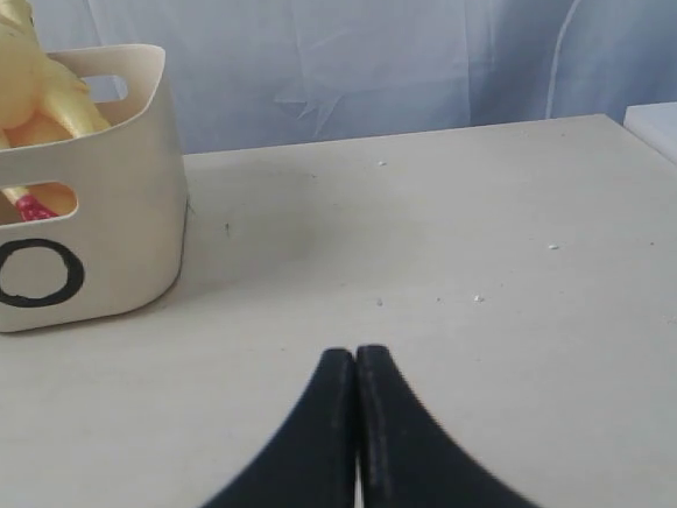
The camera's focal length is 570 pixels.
Query: Could you check if the spot at <422, 247> is closer to the camera than 0.3 m?
Result: No
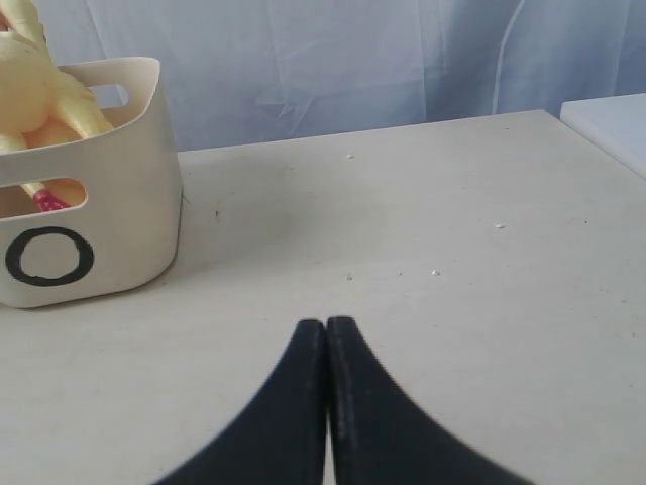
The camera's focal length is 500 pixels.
Query: Could you check if the spot at <632, 153> is closer to the camera than 0.2 m?
Result: No
